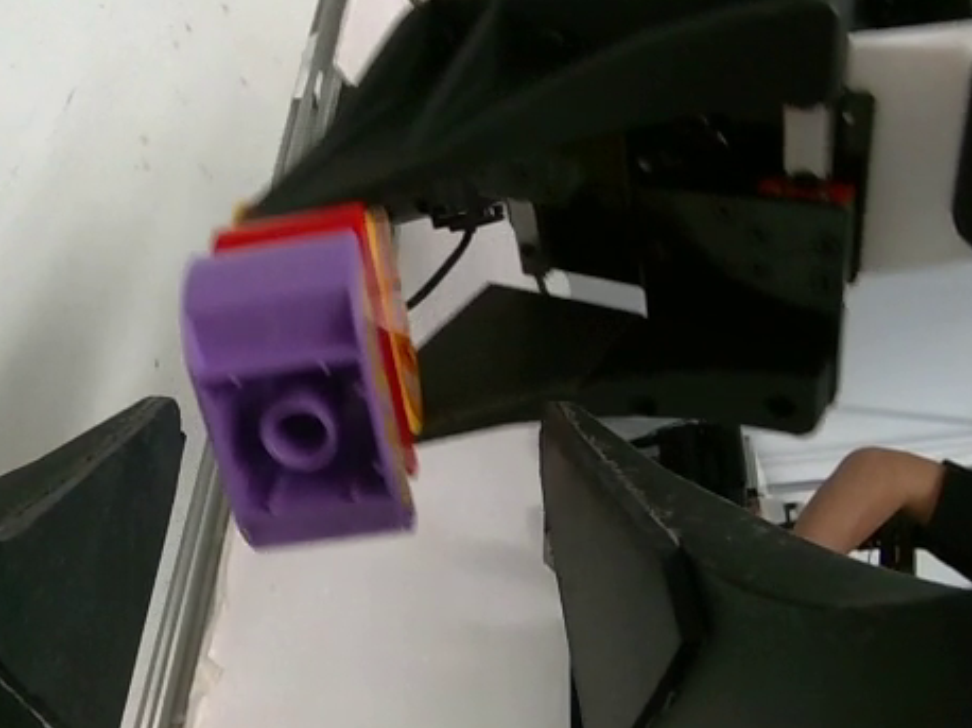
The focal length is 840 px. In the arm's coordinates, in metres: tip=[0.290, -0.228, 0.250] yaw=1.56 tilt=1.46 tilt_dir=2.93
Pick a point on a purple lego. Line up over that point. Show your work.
Purple lego: pixel (285, 374)
Spot straight below the gripper: (336, 421)
Gap right in the picture ≈ -0.008 m
Gap up in the picture ≈ 0.008 m
Picture right, in the arm's axes = (cos(yaw), sin(yaw)) = (cos(1.56), sin(1.56)) = (0.011, 1.000)
Picture up, in the arm's axes = (-sin(yaw), cos(yaw)) = (-1.000, 0.011)
Move = gap right × picture right + gap up × picture up = -0.008 × (0.011, 1.000) + 0.008 × (-1.000, 0.011) = (-0.008, -0.008) m
New position = tip + move = (0.290, -0.228) + (-0.008, -0.008) = (0.282, -0.236) m
Length of the move = √((-0.008)² + (-0.008)²) = 0.011 m
Lined up before the move (within 0.02 m)? 0.011 < 0.02, so yes
